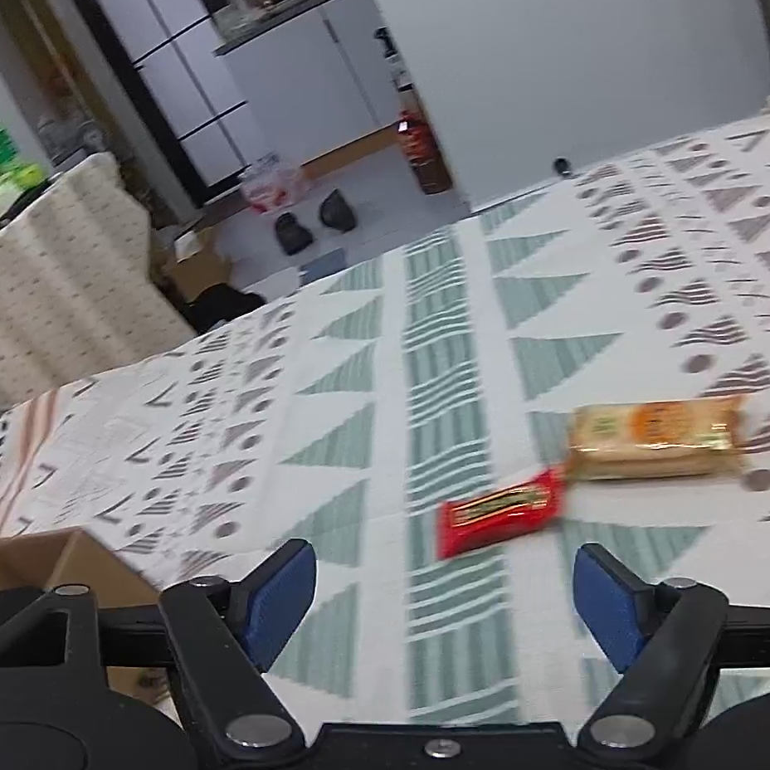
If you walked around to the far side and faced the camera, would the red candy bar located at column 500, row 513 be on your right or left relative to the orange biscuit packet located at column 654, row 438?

Right

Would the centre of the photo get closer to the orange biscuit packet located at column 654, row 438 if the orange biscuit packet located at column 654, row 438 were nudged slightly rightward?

No

